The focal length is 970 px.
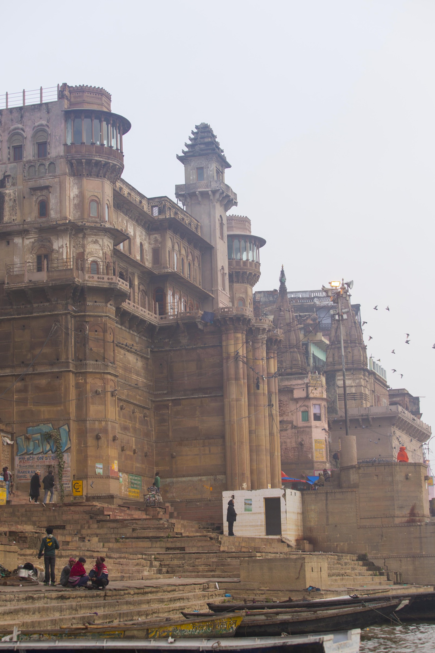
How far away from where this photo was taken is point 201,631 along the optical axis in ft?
61.2

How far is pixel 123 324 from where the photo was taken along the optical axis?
1938 inches

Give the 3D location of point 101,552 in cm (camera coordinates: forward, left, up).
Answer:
(2938, 352, -683)

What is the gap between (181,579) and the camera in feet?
89.0

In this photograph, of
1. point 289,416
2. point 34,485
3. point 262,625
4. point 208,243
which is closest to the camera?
point 262,625

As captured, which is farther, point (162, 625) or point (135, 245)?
point (135, 245)

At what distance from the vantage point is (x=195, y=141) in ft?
201

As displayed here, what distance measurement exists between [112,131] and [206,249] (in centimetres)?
1318

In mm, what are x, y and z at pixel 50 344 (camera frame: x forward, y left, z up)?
(45250, 7762, -817)

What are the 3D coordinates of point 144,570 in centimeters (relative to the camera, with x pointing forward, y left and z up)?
(2791, 211, -700)

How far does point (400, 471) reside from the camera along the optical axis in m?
43.5

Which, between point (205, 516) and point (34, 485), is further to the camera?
point (205, 516)

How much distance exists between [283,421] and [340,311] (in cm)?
2520

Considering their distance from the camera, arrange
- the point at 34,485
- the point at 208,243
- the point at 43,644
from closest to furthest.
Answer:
the point at 43,644, the point at 34,485, the point at 208,243

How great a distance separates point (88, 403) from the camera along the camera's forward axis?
44625mm

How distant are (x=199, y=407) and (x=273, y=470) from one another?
6.18m

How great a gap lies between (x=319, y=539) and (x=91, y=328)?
14.3 m

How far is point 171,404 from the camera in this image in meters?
52.0

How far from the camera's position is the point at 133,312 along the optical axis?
161ft

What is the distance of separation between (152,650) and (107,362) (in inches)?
1147

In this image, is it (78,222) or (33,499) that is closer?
(33,499)

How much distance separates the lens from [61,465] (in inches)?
1718

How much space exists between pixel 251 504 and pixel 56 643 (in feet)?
86.4
